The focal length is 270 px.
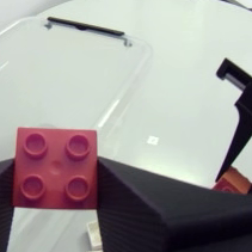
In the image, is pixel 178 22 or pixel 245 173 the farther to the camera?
pixel 178 22

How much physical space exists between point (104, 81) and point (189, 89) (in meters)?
0.236

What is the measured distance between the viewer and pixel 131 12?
2.512ft

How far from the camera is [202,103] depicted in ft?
1.655

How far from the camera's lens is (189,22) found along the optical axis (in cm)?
74.8

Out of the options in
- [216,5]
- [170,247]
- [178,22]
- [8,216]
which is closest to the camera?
[170,247]

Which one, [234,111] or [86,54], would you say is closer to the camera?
[86,54]

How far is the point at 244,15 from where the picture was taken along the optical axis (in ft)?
2.753

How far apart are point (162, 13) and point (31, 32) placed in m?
0.548

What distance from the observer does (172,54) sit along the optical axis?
614mm

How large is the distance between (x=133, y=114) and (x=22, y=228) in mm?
345

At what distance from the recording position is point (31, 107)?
0.392 m

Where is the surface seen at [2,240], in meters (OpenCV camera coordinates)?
(-0.036, 0.038, 0.074)

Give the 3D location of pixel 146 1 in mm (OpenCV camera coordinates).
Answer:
(84, -406, 838)

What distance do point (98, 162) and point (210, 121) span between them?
0.415 meters

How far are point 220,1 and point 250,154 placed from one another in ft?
2.307

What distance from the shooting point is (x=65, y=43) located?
33.0 cm

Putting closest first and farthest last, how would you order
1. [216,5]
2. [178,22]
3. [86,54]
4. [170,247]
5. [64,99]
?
1. [170,247]
2. [86,54]
3. [64,99]
4. [178,22]
5. [216,5]

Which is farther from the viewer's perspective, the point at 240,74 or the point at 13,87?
the point at 13,87

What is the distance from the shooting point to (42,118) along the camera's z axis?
0.418m

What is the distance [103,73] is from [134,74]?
0.101 metres

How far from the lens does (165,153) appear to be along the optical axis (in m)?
0.417

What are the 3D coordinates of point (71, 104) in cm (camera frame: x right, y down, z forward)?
(-8.1, -3.2, 39.6)
